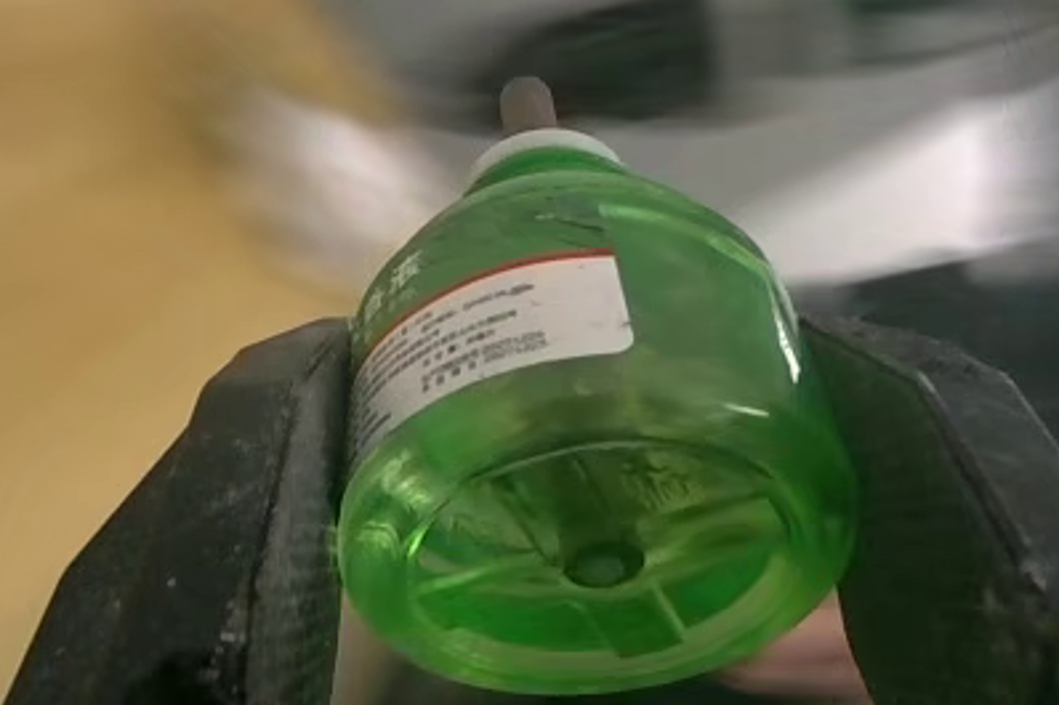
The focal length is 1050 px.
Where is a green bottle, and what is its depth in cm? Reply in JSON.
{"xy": [578, 442], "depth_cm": 7.5}
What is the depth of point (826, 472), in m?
0.078
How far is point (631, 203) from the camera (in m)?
0.091
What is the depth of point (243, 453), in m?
0.072
